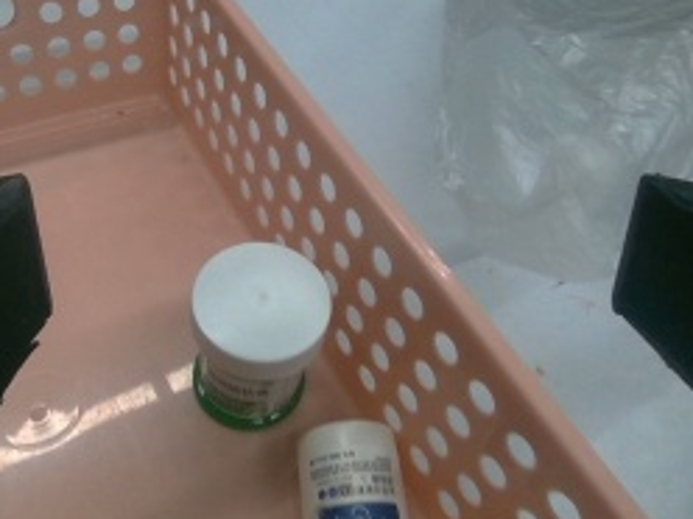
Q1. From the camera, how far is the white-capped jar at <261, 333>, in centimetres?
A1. From where the picture was taken, the white-capped jar at <261, 333> is about 16.6 cm away.

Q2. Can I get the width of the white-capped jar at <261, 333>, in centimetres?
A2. Measured across, the white-capped jar at <261, 333> comes to 3.4 cm.

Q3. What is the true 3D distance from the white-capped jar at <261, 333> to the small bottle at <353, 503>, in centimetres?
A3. The distance from the white-capped jar at <261, 333> to the small bottle at <353, 503> is 5.3 cm.

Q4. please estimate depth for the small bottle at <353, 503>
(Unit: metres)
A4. Relative to the camera, the small bottle at <353, 503> sits at a depth of 0.166 m.

